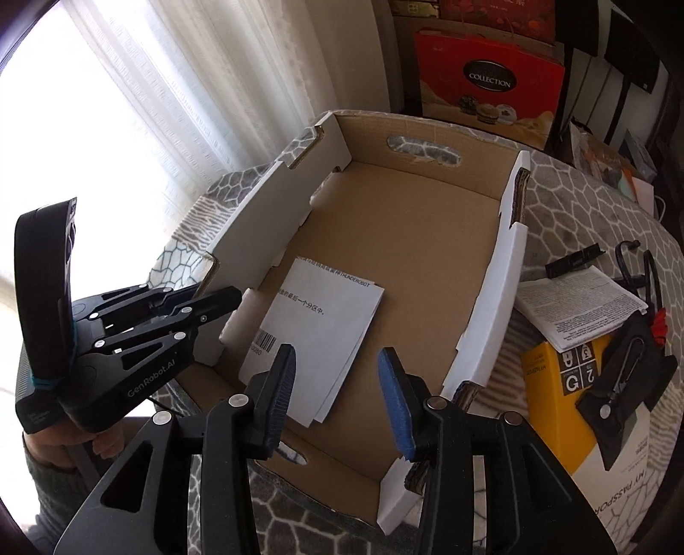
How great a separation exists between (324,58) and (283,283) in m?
0.342

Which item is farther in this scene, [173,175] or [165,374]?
[173,175]

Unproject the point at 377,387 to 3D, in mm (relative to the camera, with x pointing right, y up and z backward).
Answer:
(28, -70, -167)

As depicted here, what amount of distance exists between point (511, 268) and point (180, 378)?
20.1 cm

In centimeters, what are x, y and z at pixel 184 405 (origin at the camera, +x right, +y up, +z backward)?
(-13.7, -11.1, -19.1)

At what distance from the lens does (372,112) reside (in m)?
0.207

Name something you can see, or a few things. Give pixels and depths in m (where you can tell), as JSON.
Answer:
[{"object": "open cardboard box", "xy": [428, 239], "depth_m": 0.204}, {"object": "folded printed leaflet", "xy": [582, 308]}, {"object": "yellow box", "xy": [552, 384], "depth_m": 0.101}, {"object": "red gift box", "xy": [487, 94], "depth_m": 0.390}]

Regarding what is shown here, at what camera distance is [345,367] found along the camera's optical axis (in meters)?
0.176

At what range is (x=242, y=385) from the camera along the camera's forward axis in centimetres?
18.5

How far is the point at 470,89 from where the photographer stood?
40.3 centimetres

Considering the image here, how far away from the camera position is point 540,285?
153mm

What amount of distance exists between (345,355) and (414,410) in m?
0.109

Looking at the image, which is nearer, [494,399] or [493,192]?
[494,399]

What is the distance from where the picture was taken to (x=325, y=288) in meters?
0.203

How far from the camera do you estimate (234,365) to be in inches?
7.64

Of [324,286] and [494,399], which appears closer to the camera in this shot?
[494,399]

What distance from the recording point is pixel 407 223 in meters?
0.214

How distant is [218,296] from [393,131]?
201 mm
